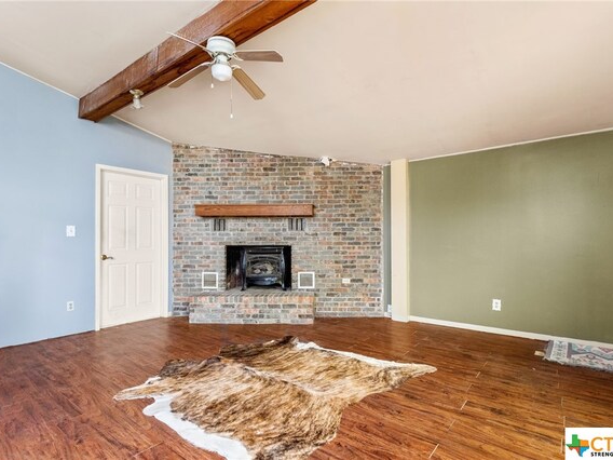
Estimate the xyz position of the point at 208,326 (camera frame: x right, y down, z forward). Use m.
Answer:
(-1.24, 1.23, 4.02)

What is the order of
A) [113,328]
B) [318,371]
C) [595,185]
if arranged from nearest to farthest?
[318,371]
[595,185]
[113,328]

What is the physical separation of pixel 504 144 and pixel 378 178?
1.59 metres

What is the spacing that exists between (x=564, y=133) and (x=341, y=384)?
3.36 m

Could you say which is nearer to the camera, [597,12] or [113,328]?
[597,12]

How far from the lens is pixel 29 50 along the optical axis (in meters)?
2.89

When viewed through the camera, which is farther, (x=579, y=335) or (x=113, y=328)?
(x=113, y=328)

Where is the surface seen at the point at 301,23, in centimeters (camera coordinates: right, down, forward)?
(-3, -137, 207)

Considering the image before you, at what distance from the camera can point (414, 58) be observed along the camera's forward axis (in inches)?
86.5

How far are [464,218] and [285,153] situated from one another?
257 centimetres

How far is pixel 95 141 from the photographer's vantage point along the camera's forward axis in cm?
387

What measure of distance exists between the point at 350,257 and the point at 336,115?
2.10 m

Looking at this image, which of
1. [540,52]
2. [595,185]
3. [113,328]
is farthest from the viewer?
[113,328]

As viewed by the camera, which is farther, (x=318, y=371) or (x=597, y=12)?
(x=318, y=371)

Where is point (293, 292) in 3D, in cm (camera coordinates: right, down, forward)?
(-19, 88, 446)

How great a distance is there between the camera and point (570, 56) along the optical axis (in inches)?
78.9

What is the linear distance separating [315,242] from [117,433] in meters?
3.18

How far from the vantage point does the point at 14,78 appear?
3.30 m

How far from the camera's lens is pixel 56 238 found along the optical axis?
3.57 metres

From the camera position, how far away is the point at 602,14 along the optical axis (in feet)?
5.54

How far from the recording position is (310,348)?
3.16 metres

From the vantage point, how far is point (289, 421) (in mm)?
1845

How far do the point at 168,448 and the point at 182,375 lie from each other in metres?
0.93
